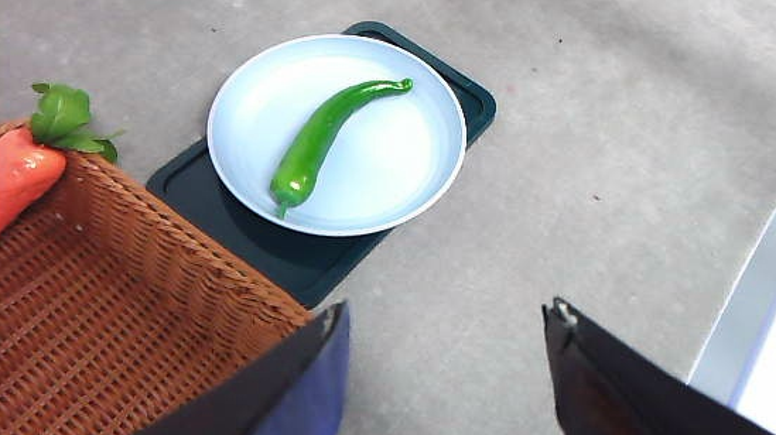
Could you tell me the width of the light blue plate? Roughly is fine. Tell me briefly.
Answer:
Close to 20 centimeters.
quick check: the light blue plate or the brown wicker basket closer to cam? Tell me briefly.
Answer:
The brown wicker basket is nearer.
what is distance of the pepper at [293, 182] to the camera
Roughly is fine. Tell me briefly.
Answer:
The depth is 48 centimeters.
